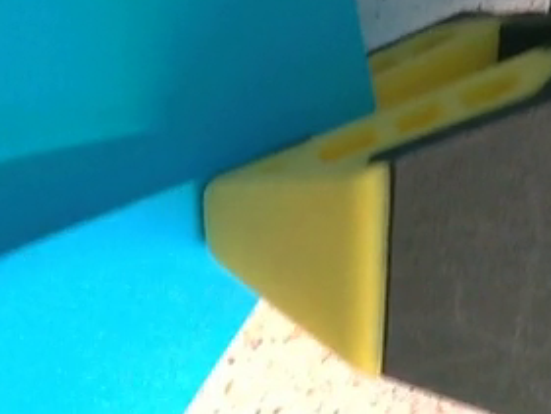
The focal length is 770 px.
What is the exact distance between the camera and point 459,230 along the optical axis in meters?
0.12

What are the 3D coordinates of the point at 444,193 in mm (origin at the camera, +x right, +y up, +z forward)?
(24, 2, 113)

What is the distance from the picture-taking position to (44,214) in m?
0.14

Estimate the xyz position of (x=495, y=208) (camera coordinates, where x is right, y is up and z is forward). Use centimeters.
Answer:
(3.1, 0.0, 11.3)

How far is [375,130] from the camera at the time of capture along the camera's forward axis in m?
0.13

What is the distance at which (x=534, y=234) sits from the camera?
0.375 ft

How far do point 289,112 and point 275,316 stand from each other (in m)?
0.07

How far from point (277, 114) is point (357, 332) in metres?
0.05

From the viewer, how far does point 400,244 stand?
0.380 feet

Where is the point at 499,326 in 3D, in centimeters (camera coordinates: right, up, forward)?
(3.4, -1.8, 12.0)

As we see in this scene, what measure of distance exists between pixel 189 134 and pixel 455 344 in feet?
0.20

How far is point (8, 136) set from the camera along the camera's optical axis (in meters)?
0.13

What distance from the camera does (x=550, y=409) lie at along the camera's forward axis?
0.12m

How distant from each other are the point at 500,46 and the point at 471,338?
0.199ft

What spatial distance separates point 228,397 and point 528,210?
0.10m

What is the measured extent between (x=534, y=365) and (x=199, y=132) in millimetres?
70

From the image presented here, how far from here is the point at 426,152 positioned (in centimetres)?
11.1

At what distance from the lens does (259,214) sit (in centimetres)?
13.0
